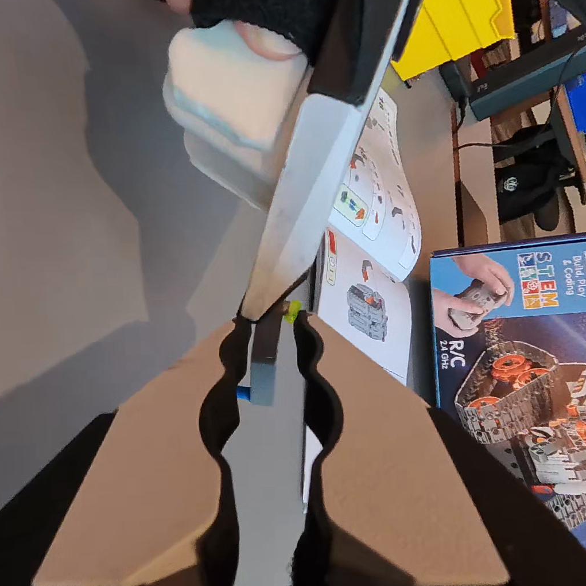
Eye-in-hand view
what is distance of the surface at column 413, row 450 to the camera
In mm, please. around 83 mm
From the viewpoint of this shot, is the surface at column 336, row 419 under 70 mm away? Yes or no? no
Camera distance of the surface at column 174, row 567? In mm, please. around 61 mm
The surface at column 72, row 395 — depth? In mm, please. around 158 mm
